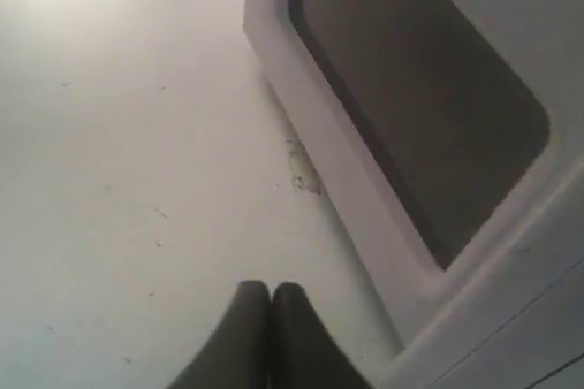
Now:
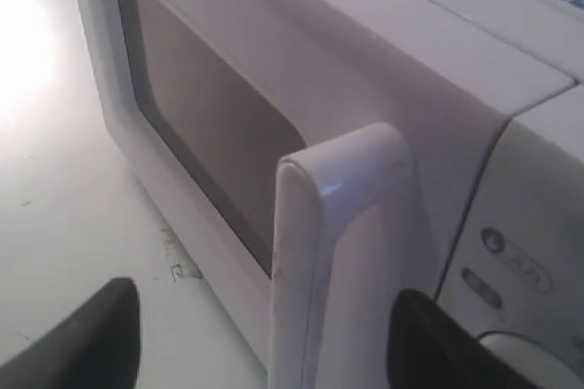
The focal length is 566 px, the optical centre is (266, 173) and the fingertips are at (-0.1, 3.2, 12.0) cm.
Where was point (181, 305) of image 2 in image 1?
[299, 216]
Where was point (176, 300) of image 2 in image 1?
[295, 211]
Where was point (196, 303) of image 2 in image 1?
[314, 217]
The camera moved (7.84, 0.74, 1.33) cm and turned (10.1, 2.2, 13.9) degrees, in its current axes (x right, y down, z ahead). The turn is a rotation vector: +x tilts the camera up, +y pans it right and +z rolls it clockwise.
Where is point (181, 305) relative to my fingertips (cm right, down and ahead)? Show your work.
Same point in image 1: (299, 216)
Lens distortion: small
With the camera's turn undone = (299, 216) rotated by (-10.1, -2.2, -13.9) degrees = (300, 311)
Disparity in x = 300 - 181 = 119 px
Pixels from centre = 300 - 266 = 34 px
Depth = (focal length × move right - pixels from centre × move ahead) / disparity = (566 × 7.84 - 34 × 1.33) / 119 = (4437.44 - 45.22) / 119 = 4392.22 / 119 = 36.9 cm
Right of the camera = (x - centre x) × depth / focal length = (181 - 266) × 36.9 / 566 = -5.5 cm
Down from the camera = (y - centre y) × depth / focal length = (305 - 173) × 36.9 / 566 = 8.6 cm
From the fingertips = (right, down, depth) - fingertips = (-5.5, 8.6, 36.9) - (-0.1, 3.2, 12.0) = (-5.4, 5.4, 24.9) cm
Would closing now pinch that exact spot? no
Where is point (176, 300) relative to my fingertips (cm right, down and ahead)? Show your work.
Same point in image 1: (295, 211)
Lens distortion: small
With the camera's turn undone = (295, 211) rotated by (-10.1, -2.2, -13.9) degrees = (295, 307)
Disparity in x = 295 - 176 = 119 px
Pixels from centre = 295 - 266 = 29 px
Depth = (focal length × move right - pixels from centre × move ahead) / disparity = (566 × 7.84 - 29 × 1.33) / 119 = (4437.44 - 38.57) / 119 = 4398.87 / 119 = 37.0 cm
Right of the camera = (x - centre x) × depth / focal length = (176 - 266) × 37.0 / 566 = -5.9 cm
Down from the camera = (y - centre y) × depth / focal length = (300 - 173) × 37.0 / 566 = 8.3 cm
From the fingertips = (right, down, depth) - fingertips = (-5.9, 8.3, 37.0) - (-0.1, 3.2, 12.0) = (-5.8, 5.1, 25.0) cm
Would closing now pinch that exact spot? no
